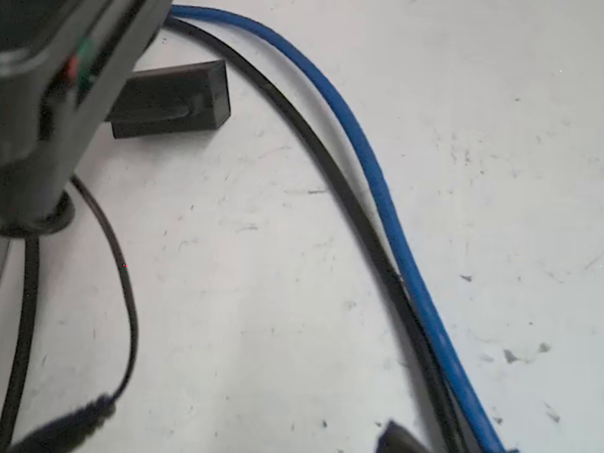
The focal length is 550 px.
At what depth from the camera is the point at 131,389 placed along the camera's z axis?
0.209m

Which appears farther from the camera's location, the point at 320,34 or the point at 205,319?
the point at 320,34

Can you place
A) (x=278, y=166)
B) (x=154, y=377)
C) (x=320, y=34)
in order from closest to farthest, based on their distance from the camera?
(x=154, y=377) → (x=278, y=166) → (x=320, y=34)

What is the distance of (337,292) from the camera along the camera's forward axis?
22.0 centimetres

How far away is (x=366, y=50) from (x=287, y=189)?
0.251 feet

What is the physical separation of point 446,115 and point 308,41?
0.238ft

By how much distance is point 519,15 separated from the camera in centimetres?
26.6

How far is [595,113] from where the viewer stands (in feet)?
0.794

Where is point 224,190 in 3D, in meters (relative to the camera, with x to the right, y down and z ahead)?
(-0.034, -0.015, 0.243)

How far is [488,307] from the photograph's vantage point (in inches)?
8.45

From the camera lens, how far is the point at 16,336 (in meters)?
0.222

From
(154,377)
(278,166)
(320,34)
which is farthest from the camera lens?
(320,34)

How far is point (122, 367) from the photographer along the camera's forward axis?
8.40 inches

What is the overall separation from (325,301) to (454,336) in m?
0.041

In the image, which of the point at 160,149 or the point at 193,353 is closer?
the point at 193,353

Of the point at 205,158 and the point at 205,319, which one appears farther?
the point at 205,158

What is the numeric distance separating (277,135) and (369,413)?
0.110 meters

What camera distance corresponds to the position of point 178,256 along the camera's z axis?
23.1 cm

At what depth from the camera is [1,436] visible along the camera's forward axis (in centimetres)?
20.0

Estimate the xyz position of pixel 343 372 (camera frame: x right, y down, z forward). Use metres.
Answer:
(0.011, 0.045, 0.208)

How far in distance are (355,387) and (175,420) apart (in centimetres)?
6.3

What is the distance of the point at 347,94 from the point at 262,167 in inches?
1.96

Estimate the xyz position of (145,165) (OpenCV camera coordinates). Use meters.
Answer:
(-0.073, -0.026, 0.253)
